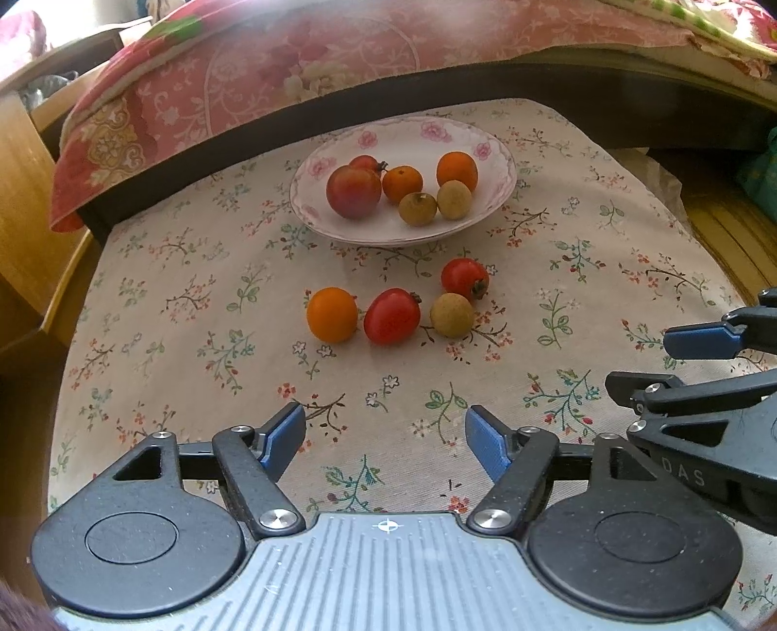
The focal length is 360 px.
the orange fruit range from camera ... 8.2 inches
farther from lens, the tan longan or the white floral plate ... the white floral plate
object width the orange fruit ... 1.2 inches
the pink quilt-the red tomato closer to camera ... the red tomato
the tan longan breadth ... 1.0 inches
